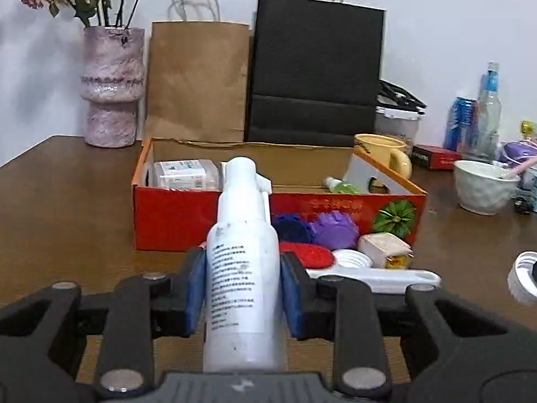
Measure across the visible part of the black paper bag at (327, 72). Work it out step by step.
True size: about 25.9 cm
Endpoints: (248, 66), (379, 76)
Apparent size = sqrt((379 - 248)^2 + (76 - 66)^2) = 131 px
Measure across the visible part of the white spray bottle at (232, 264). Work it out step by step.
True size: about 2.5 cm
Endpoints: (206, 264), (280, 264)
Apparent size = 280 - 206 = 74 px
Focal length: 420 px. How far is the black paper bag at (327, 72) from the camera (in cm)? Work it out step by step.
Distance from the camera = focal length * true size / apparent size = 420 * 25.9 / 131 = 83.0 cm
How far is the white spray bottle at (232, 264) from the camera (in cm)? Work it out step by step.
Distance from the camera = focal length * true size / apparent size = 420 * 2.5 / 74 = 14.2 cm
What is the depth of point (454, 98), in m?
0.921
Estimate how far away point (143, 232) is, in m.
0.405
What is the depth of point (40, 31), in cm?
83.3
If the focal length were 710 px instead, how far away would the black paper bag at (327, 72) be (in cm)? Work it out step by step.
Distance from the camera = focal length * true size / apparent size = 710 * 25.9 / 131 = 140.4 cm
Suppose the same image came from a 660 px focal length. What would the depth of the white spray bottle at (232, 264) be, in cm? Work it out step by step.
Distance from the camera = focal length * true size / apparent size = 660 * 2.5 / 74 = 22.3 cm
